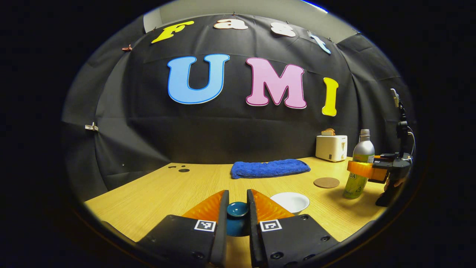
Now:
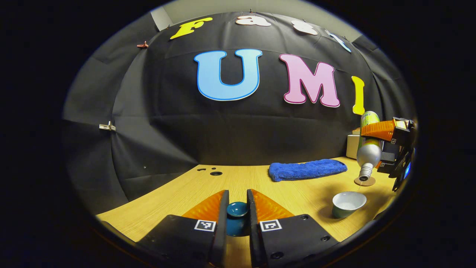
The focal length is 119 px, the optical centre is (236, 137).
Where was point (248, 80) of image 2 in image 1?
[212, 84]
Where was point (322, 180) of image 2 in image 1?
[280, 179]
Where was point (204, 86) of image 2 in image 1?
[173, 90]
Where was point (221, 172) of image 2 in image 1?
[188, 170]
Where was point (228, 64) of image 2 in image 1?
[196, 69]
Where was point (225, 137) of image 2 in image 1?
[191, 137]
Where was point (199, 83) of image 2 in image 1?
[169, 88]
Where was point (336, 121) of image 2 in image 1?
[302, 122]
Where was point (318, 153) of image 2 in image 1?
[283, 153]
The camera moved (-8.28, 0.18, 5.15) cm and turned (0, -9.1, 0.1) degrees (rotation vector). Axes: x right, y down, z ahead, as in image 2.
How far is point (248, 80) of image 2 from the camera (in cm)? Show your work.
Same point in image 1: (212, 84)
Lens distortion: too large to triangulate
Depth by eye ≈ 47.8 cm
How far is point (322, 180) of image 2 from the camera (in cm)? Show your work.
Same point in image 1: (280, 179)
Lens distortion: too large to triangulate
Depth by eye ≈ 32.4 cm
